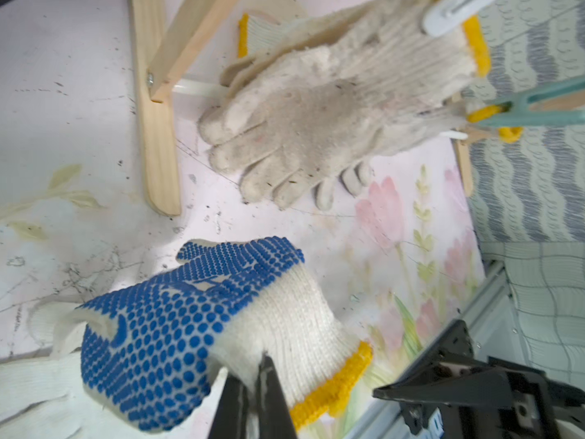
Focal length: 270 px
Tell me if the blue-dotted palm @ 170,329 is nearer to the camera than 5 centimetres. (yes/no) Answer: no
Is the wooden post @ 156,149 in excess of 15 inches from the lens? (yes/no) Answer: no
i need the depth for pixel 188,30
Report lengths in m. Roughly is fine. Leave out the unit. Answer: 0.16
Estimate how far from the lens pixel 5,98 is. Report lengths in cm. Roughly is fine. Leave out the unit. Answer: 18
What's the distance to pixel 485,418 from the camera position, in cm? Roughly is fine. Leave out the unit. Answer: 22
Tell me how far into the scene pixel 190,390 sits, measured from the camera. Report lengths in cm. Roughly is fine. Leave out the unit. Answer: 8
